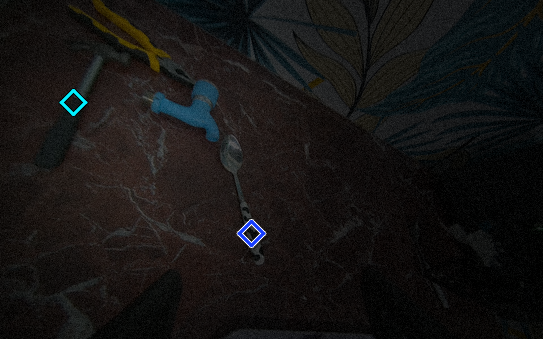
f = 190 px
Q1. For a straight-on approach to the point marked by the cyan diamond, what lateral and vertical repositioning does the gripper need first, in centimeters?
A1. left by 22.9, then up by 5.3

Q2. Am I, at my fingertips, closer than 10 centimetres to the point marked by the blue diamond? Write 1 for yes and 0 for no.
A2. 0

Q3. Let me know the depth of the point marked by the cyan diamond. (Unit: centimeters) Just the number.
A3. 22.1

